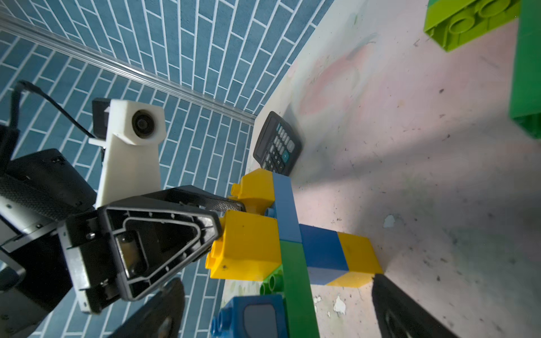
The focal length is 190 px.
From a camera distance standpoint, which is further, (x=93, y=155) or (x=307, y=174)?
(x=93, y=155)

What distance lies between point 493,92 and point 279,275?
180 millimetres

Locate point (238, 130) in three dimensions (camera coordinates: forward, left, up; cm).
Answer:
(81.3, 14.8, 17.6)

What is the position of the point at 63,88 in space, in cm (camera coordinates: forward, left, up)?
(59.0, 65.0, 25.2)

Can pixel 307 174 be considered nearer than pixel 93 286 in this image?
No

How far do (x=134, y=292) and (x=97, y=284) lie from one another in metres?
0.023

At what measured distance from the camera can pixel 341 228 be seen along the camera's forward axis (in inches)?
8.45

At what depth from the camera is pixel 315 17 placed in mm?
445

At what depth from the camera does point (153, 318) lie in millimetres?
72

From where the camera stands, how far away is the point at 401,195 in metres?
0.163

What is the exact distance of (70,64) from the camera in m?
0.611

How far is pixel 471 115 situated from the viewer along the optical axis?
133 millimetres

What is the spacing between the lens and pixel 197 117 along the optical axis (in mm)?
755

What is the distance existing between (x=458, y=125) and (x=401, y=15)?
0.152 m

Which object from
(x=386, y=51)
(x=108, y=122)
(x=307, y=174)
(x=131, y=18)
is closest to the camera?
(x=108, y=122)

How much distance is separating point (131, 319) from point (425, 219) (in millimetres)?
181

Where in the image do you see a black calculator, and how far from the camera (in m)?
(276, 146), 0.404 m

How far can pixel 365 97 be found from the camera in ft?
0.764
